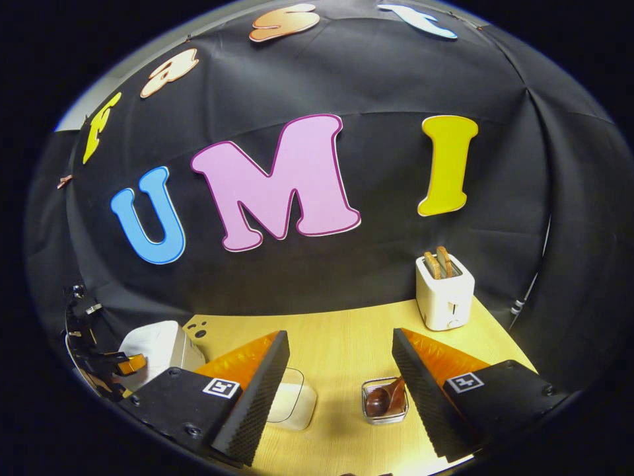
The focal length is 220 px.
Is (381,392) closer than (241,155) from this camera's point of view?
Yes

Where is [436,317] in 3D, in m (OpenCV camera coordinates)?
(0.291, 0.221, 0.427)

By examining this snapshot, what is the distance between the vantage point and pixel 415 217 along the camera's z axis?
1.601ft

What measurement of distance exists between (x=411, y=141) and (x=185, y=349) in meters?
0.767

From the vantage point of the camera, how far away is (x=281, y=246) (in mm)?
532

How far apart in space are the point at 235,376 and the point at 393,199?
0.481 meters

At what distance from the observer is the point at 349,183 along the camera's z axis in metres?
0.448

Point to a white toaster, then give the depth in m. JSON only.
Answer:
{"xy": [445, 291], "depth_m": 0.406}

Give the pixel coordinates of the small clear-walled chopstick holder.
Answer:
(384, 401)

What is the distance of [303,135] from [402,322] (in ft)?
1.990

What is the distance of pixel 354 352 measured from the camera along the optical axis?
47.0 centimetres

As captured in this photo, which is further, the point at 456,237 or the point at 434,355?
the point at 456,237

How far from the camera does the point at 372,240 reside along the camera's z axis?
525 mm

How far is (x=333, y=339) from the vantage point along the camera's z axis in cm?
53.8

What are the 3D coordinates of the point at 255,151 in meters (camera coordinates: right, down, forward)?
(-0.135, -0.212, 0.412)

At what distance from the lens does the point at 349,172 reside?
0.436 meters

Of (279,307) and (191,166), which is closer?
(191,166)

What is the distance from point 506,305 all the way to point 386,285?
491 mm

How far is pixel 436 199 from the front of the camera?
45.8 centimetres

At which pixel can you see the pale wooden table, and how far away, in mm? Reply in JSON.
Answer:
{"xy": [343, 330], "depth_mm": 567}
